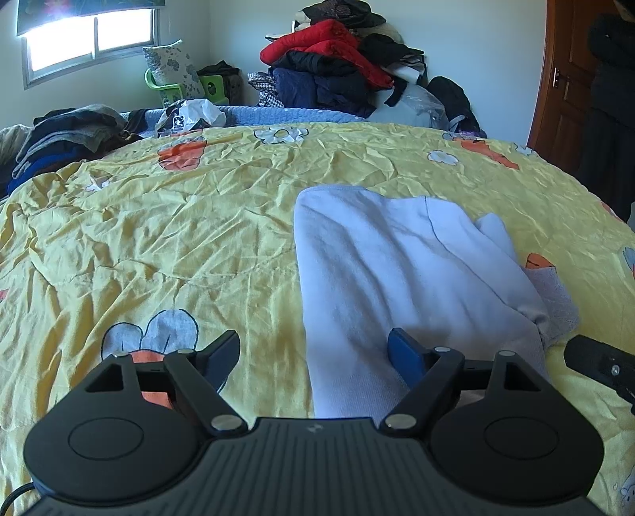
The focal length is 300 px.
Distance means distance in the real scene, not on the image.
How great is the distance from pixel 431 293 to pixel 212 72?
8.284ft

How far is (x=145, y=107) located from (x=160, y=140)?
178.1cm

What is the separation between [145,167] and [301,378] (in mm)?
418

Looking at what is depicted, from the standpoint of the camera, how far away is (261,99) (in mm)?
1408

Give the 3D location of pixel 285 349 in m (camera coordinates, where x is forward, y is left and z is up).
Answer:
(0.173, 0.017, -0.051)

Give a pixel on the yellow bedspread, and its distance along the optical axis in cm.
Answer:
[179,238], 25.9 cm

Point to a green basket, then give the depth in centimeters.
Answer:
[177,89], 152.3 centimeters

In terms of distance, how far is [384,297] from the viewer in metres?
0.180

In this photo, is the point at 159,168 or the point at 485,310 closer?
the point at 485,310

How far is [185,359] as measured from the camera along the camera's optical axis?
87 millimetres

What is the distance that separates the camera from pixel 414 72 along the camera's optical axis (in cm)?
130.4

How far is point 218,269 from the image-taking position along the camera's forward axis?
22.8 centimetres

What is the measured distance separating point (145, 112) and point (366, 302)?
1.068m

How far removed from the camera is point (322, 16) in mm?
1167

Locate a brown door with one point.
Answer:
(572, 79)

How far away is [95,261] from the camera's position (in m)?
0.225

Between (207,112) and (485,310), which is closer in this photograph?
(485,310)

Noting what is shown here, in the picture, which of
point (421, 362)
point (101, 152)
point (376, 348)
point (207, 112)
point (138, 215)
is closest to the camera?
point (421, 362)

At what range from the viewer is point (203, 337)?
0.176m

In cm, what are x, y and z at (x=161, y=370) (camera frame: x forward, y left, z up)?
(8.3, 5.0, -3.5)

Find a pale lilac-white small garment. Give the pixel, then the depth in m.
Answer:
(397, 270), 0.196 m
